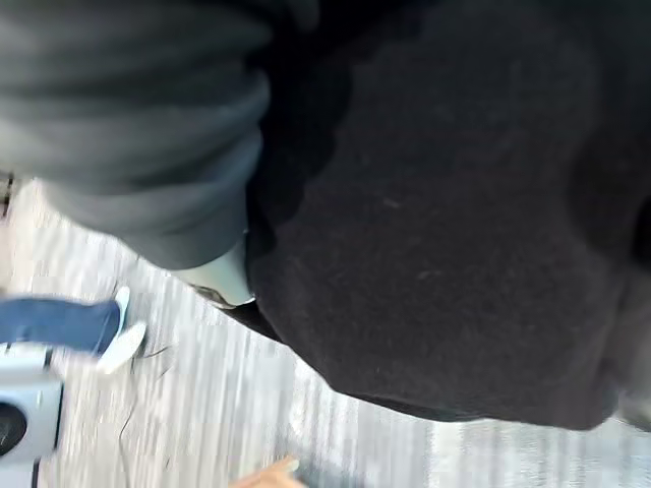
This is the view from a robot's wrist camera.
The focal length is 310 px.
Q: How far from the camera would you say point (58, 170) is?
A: The estimated depth of point (58, 170) from the camera is 6.3 centimetres.
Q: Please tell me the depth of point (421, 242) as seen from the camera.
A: The scene depth at point (421, 242) is 7.3 centimetres.
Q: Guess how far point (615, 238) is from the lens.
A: From the viewpoint of this photo, point (615, 238) is 6.3 centimetres away.
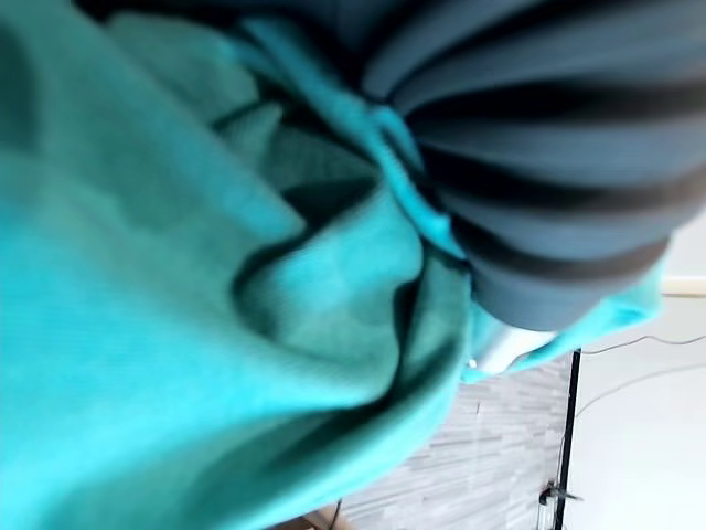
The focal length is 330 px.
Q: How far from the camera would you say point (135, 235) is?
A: The estimated depth of point (135, 235) from the camera is 6.5 centimetres.
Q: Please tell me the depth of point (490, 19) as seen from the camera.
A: The scene depth at point (490, 19) is 5.6 centimetres.
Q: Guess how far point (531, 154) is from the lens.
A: From the viewpoint of this photo, point (531, 154) is 6.7 centimetres away.
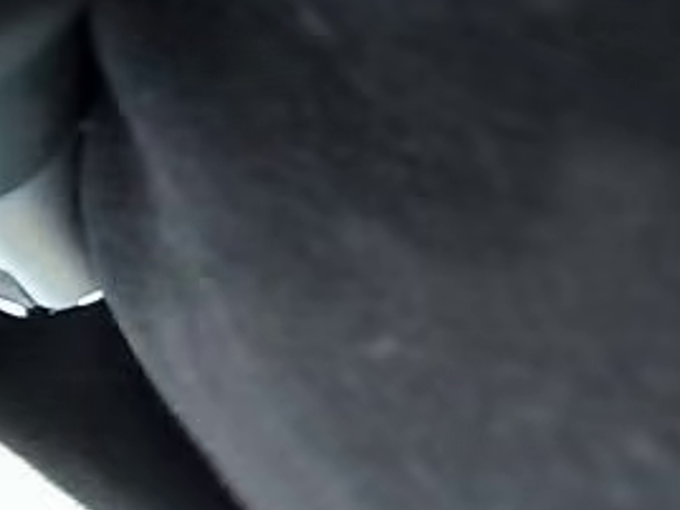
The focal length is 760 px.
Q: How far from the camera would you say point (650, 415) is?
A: The estimated depth of point (650, 415) from the camera is 6.5 centimetres.
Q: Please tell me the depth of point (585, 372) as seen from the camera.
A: The scene depth at point (585, 372) is 6.7 centimetres.
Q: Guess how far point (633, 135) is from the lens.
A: From the viewpoint of this photo, point (633, 135) is 6.2 centimetres away.
